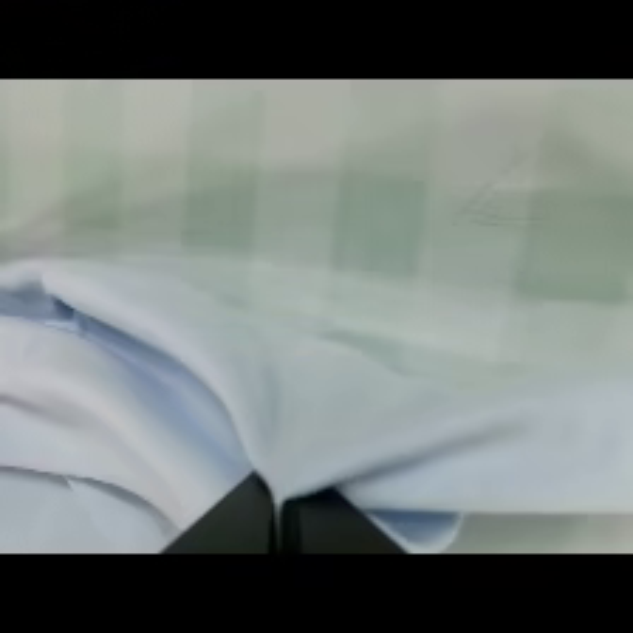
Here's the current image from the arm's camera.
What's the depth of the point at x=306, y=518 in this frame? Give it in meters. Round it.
Estimated at 0.15 meters.

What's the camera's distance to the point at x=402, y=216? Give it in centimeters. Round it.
Estimated at 27 centimeters.

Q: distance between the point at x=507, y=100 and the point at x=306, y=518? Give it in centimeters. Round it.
Just about 18 centimeters.

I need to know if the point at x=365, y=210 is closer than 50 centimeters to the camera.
Yes

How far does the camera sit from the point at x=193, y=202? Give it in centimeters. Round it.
Its depth is about 31 centimeters.

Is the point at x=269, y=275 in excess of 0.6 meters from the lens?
No

